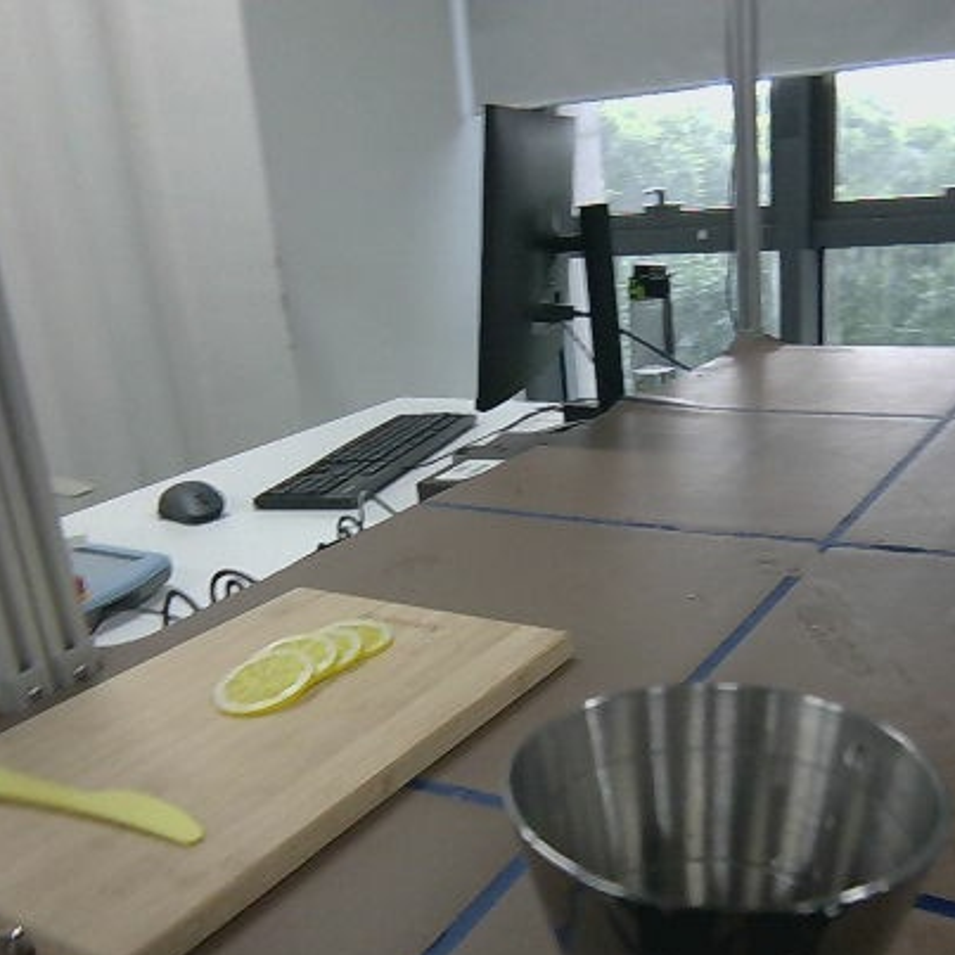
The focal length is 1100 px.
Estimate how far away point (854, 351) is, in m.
1.570
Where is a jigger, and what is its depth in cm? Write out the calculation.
Pixel: (757, 918)
Edges: (546, 909), (908, 909)
Size in the image = 908 - 546 = 362 px
Physical size: about 6.8 cm
Depth = focal length * physical size / size in the image = 1100 * 6.8 / 362 = 20.7 cm
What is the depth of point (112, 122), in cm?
247.3
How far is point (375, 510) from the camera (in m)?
1.383
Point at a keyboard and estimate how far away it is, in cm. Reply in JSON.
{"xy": [373, 460], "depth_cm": 153.3}
